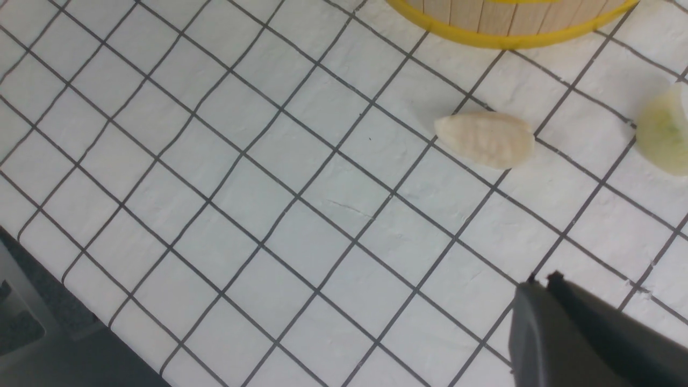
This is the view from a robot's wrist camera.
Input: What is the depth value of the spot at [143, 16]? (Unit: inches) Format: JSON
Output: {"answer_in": 14.6}
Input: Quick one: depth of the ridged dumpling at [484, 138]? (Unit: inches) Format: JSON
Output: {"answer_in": 11.5}
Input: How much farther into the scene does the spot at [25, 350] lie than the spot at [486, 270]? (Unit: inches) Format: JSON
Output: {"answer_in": 9.4}
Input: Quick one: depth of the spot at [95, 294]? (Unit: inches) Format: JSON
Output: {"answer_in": 13.2}
